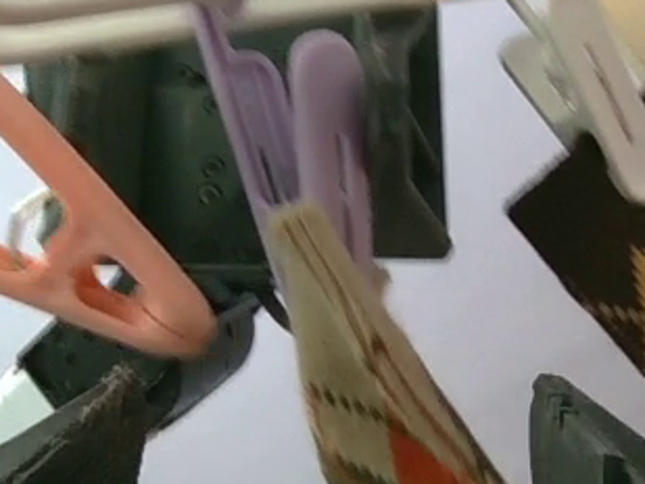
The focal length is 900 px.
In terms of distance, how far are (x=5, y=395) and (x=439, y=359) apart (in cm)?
42.2

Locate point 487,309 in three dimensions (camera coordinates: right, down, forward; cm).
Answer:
(13.3, 5.5, 71.2)

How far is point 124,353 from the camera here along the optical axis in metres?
0.33

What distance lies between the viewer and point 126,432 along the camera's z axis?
13.6 centimetres

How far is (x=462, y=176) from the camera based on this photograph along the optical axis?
714 mm

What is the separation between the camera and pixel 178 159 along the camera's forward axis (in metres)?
0.24

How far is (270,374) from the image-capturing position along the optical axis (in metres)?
0.74

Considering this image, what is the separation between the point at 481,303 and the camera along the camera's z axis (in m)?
0.71

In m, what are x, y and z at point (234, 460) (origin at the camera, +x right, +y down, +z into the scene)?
(-0.072, 0.182, 0.747)

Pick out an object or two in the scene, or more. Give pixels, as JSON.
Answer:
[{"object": "tan argyle sock", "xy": [397, 432]}]

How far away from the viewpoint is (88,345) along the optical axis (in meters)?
0.34

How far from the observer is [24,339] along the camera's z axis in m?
0.77
